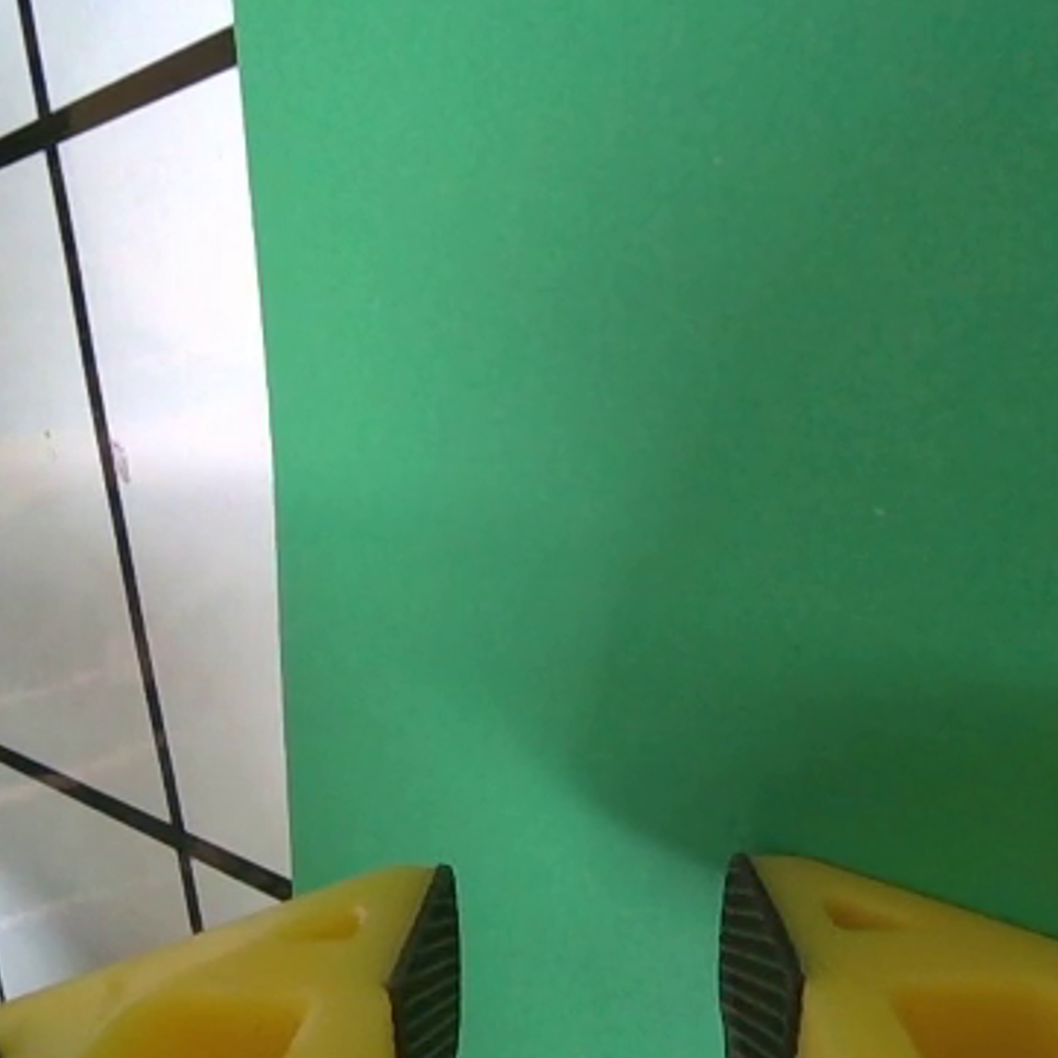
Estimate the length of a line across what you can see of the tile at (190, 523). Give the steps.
True size ~ 9.6 cm
Edge pixels: (150, 108), (222, 844)
Size in the image = sqrt((222 - 150)**2 + (844 - 108)**2) = 740 px
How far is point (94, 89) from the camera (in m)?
0.140
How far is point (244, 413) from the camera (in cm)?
13.2
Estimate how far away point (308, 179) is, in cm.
11.5
